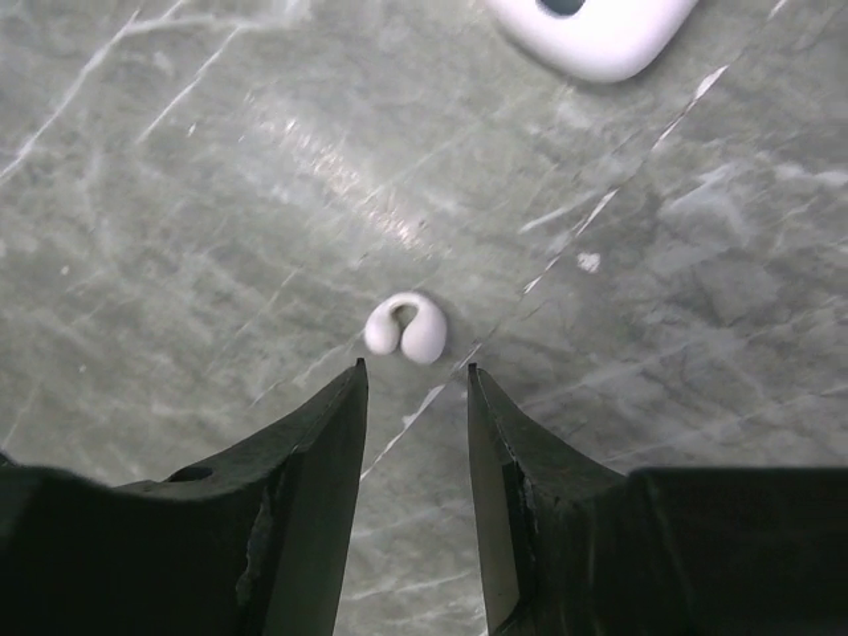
To head to the white charging case at (604, 40), should the white earbud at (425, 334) move down or up in the image?
A: up
B: down
A
Given a 4.6 cm finger opening, is the white earbud too wide?
A: Yes
B: No
B
which direction does the white earbud need to be dragged to reach the white charging case at (604, 40), right or left?
A: right
B: left
A
